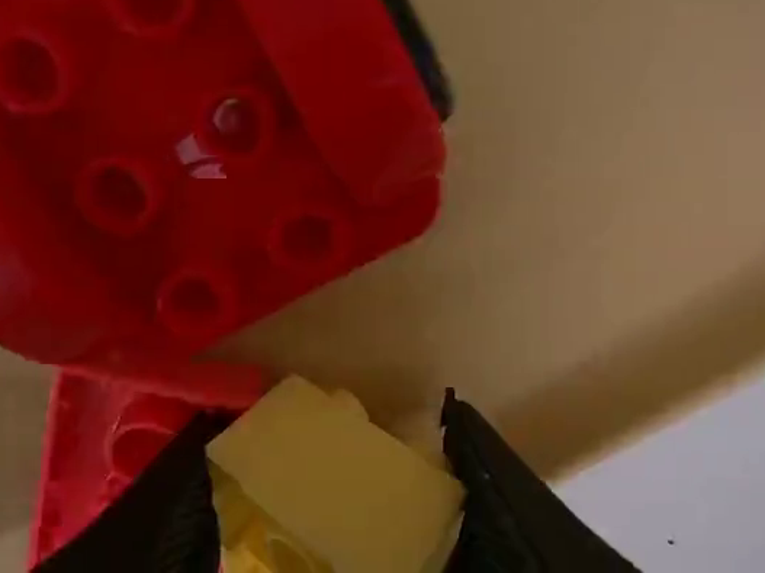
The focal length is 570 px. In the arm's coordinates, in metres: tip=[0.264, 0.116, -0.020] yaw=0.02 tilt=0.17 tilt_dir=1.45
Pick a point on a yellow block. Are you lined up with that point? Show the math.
Yellow block: at (341, 477)
Going straight down, the gripper lands at: (334, 436)
Offset right in the picture ≈ 0.001 m
Offset up in the picture ≈ 0.008 m (measured in the arm's xy plane; from this camera angle, the point appears below the landing spot)
Picture right, in the arm's axes = (cos(yaw), sin(yaw)) = (cos(0.02), sin(0.02)) = (1.000, 0.020)
Picture up, in the arm's axes = (-sin(yaw), cos(yaw)) = (-0.020, 1.000)
Move = offset right * picture right + offset up * picture up = 0.001 * (1.000, 0.020) + 0.008 * (-0.020, 1.000) = (0.001, 0.008) m
New position = tip + move = (0.264, 0.116) + (0.001, 0.008) = (0.265, 0.124) m
Distance to move = sqrt(0.001^2 + 0.008^2) = 0.008 m
Lined up (within 0.02 m)? 0.008 < 0.02, so yes
